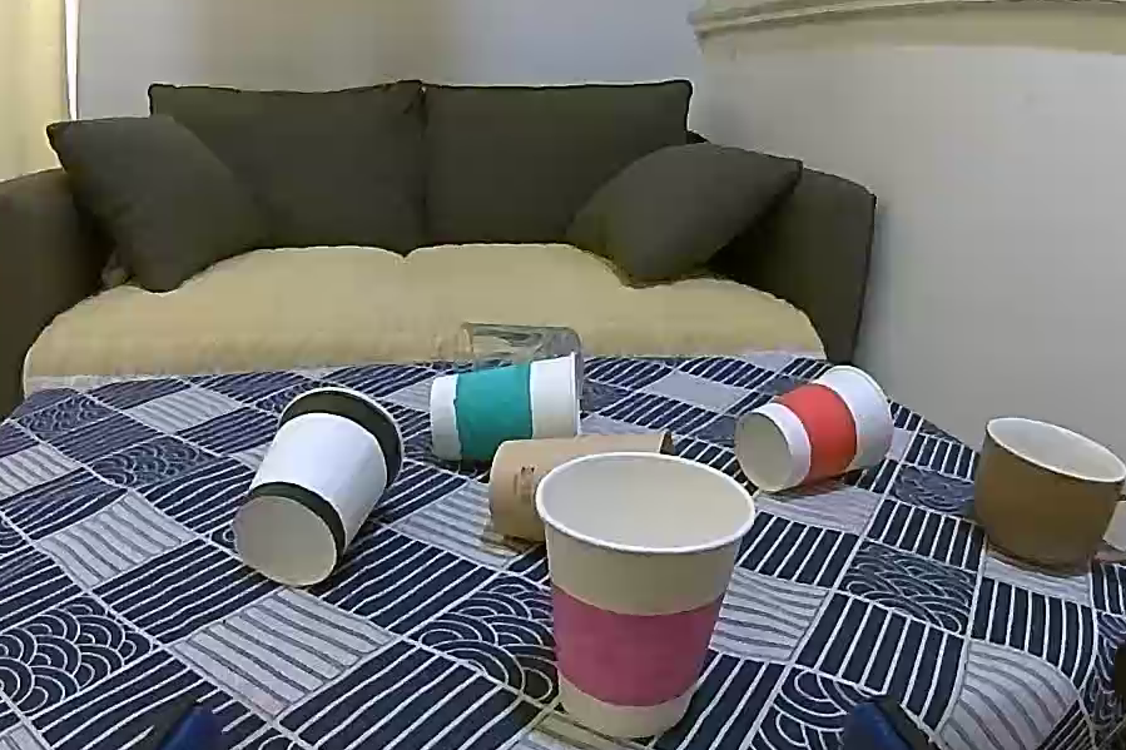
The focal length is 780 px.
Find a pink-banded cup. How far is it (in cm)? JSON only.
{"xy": [641, 592], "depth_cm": 24.5}
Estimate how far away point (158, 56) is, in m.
1.296
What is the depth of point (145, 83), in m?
1.315
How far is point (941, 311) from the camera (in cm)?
96.3
